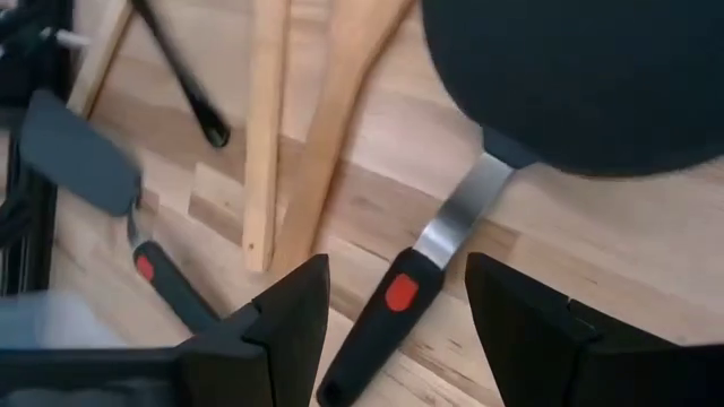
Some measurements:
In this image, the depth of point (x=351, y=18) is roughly 194 millimeters.
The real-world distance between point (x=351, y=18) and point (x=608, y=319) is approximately 183 millimeters.
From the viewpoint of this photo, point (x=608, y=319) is 66 millimeters away.
